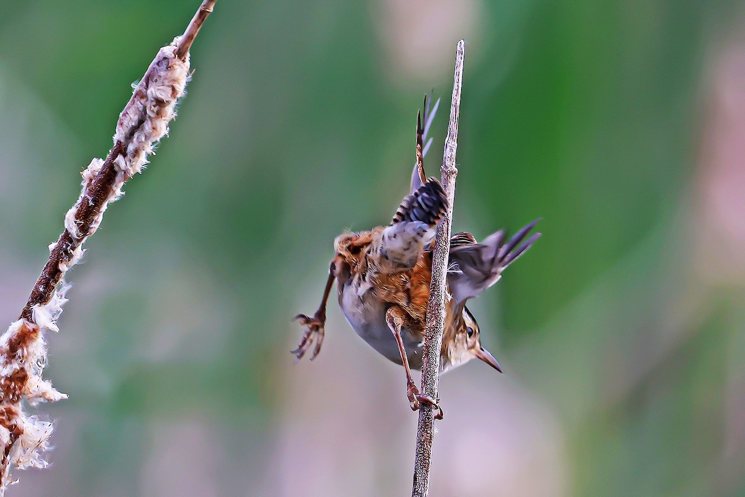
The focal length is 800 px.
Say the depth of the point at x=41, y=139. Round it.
32 cm or so.
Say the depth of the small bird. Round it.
22 cm or so.
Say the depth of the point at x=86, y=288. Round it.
32 cm or so.
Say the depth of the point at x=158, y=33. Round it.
33 cm or so.
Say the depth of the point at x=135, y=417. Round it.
32 cm or so.
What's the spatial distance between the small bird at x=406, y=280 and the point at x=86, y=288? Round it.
Somewhere around 16 cm.
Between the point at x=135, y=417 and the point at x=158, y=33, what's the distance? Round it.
Around 16 cm, point to point.
